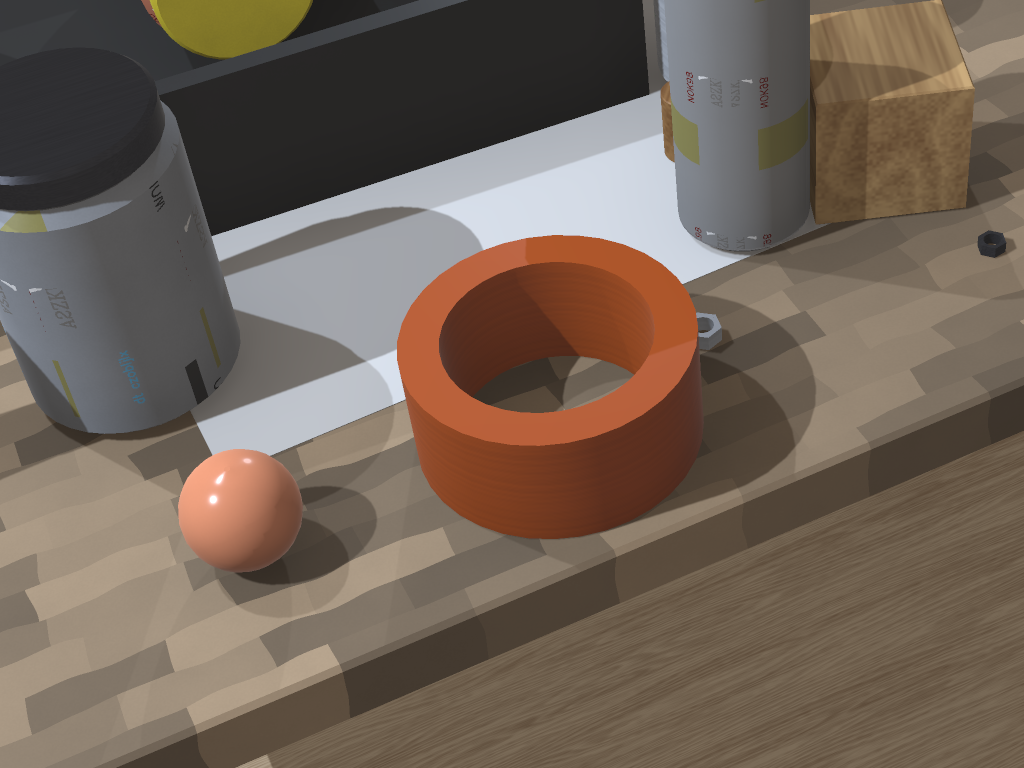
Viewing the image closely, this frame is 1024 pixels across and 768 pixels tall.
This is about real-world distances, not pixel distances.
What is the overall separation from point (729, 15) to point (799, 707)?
77.3 centimetres

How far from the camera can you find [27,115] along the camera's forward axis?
0.640 m

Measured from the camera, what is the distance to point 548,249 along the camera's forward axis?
678mm

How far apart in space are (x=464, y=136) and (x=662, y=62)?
9.4cm

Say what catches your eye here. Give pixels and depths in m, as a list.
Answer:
- ball (240, 510): 0.620 m

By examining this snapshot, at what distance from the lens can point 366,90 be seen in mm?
762

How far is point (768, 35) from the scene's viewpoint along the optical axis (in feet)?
2.168

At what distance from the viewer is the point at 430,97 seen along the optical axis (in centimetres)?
77.6

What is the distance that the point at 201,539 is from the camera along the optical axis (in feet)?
2.050

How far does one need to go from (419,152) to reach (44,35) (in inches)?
9.00

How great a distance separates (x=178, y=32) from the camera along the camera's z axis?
83.2 centimetres

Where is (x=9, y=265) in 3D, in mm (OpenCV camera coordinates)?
(-174, -41, 641)

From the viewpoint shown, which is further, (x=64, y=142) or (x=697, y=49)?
(x=697, y=49)

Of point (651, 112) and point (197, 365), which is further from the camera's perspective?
point (651, 112)

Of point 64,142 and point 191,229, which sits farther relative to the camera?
point 191,229

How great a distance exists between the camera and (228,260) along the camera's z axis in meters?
0.770

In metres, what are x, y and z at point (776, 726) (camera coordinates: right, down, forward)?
(0.188, 0.244, 1.315)

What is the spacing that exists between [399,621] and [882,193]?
0.264m
